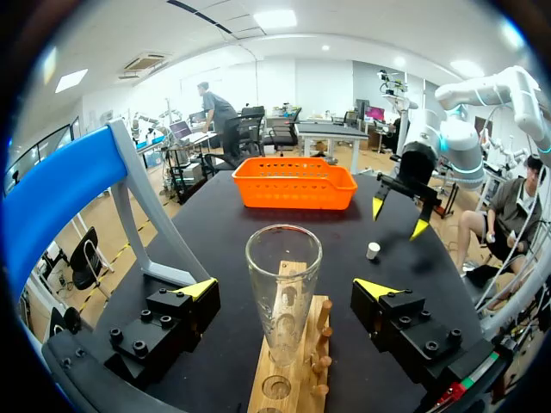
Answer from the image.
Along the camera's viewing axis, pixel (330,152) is 303 centimetres out.
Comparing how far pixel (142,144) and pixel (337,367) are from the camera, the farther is pixel (142,144).
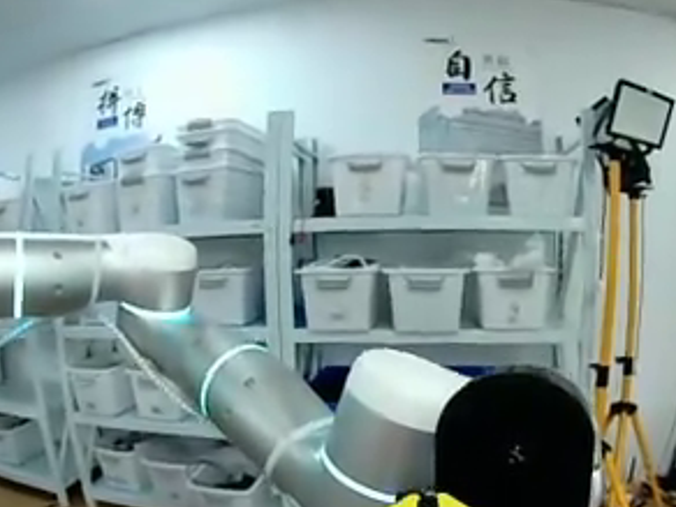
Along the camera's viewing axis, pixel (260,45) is 246 centimetres out.
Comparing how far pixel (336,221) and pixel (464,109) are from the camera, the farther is pixel (464,109).
